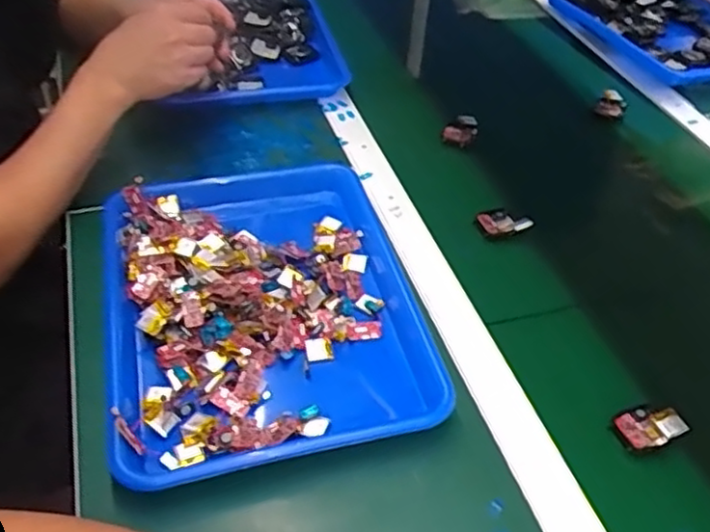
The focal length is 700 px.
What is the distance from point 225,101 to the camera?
822mm

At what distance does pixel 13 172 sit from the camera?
63.9 cm

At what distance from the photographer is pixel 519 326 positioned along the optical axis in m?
0.620

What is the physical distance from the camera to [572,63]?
91.6 centimetres

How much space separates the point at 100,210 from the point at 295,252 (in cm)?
20.3

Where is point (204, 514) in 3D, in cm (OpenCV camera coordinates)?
(-10.1, 16.7, 47.5)

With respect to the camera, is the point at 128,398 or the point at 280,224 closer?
the point at 128,398

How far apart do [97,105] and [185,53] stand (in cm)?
9.5

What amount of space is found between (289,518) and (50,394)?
15.74 inches

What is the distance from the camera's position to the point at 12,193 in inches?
25.37

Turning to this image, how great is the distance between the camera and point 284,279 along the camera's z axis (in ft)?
2.008

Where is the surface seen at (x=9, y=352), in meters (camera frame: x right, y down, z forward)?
(-0.355, 0.089, 0.735)

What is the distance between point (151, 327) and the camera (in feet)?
1.862

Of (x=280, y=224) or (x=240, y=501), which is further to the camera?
(x=280, y=224)

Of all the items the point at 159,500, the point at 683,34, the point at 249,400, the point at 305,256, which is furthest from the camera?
the point at 683,34

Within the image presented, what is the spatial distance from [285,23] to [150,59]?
1.077 ft

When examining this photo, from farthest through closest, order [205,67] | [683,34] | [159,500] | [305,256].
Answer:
1. [683,34]
2. [205,67]
3. [305,256]
4. [159,500]

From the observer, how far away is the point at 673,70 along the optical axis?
0.907 meters

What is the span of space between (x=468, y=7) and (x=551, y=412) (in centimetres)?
91.2

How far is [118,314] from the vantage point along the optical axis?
1.961 ft

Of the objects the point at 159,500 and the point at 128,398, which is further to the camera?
the point at 128,398

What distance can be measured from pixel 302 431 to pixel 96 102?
37.2cm

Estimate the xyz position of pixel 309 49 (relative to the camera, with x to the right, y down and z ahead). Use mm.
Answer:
(-61, -290, 943)
